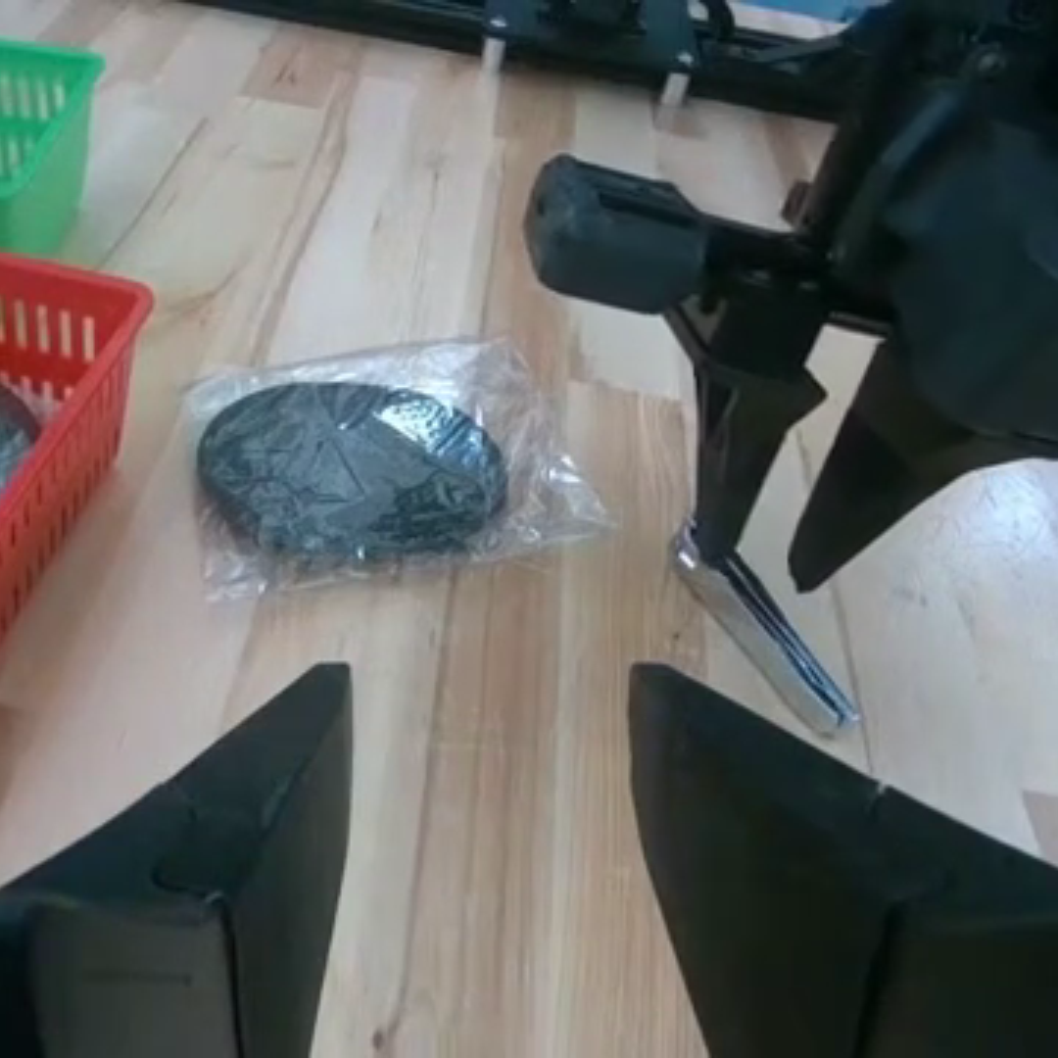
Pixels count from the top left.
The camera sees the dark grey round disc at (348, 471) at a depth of 11.7 in.
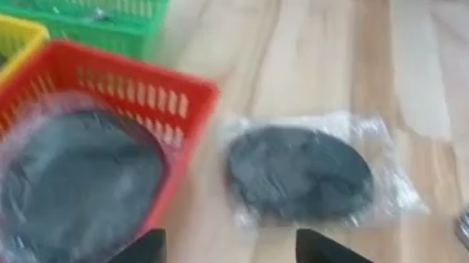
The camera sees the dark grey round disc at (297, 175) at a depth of 10.7 in.
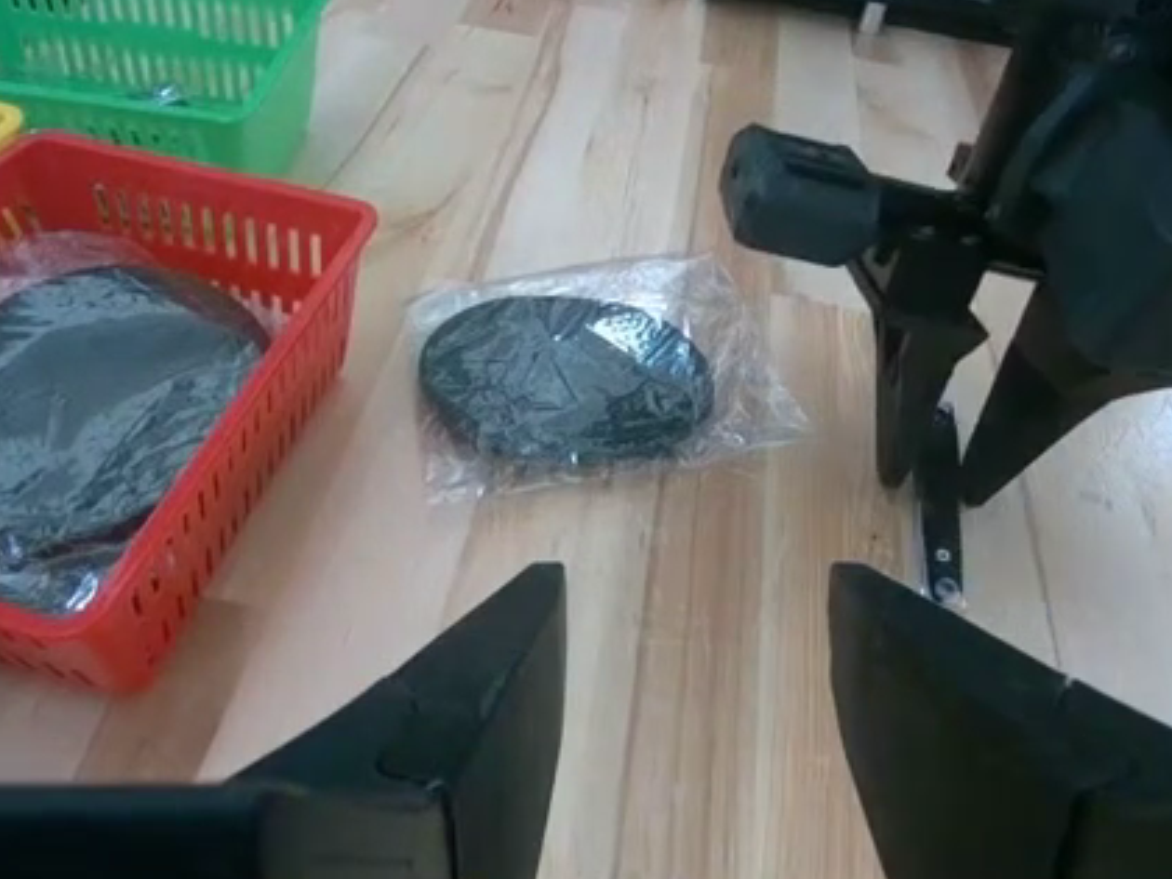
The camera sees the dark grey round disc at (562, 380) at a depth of 11.7 in.
